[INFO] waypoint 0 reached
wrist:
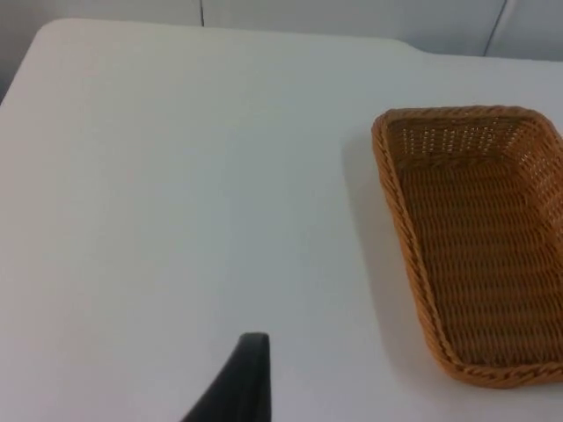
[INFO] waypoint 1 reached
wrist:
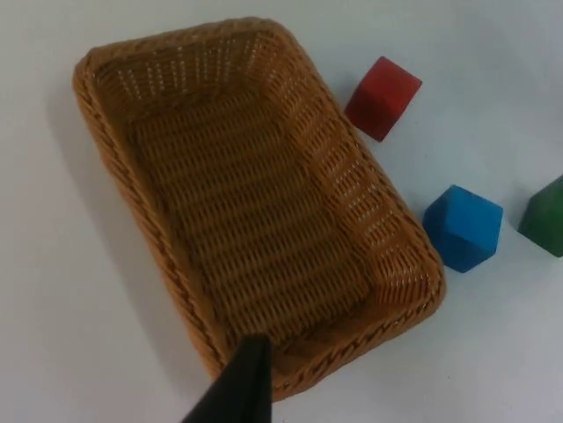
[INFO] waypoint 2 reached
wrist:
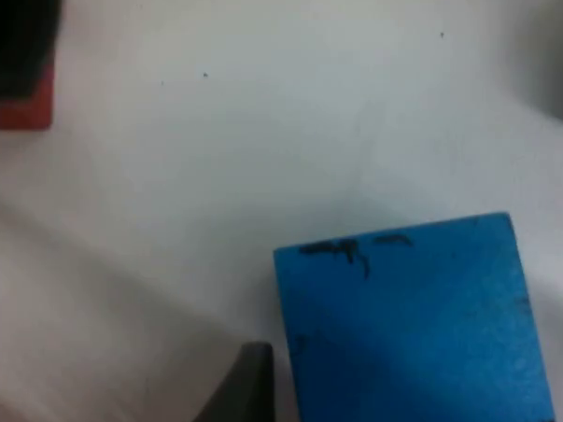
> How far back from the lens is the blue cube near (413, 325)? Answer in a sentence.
The blue cube near (413, 325) is at a depth of 111 mm.
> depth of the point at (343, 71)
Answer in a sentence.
The distance between the lens and the point at (343, 71) is 171 mm.
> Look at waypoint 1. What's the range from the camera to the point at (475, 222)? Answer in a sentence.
The depth of the point at (475, 222) is 457 mm.
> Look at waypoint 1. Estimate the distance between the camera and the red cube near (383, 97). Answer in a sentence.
Relative to the camera, the red cube near (383, 97) sits at a depth of 493 mm.
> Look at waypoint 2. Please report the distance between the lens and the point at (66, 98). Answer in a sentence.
The point at (66, 98) sits 175 mm from the camera.
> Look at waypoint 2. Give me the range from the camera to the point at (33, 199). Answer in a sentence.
The point at (33, 199) lies at roughly 171 mm from the camera.
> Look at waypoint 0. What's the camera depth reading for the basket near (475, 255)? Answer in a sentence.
Seen from the camera, the basket near (475, 255) lies at a depth of 523 mm.
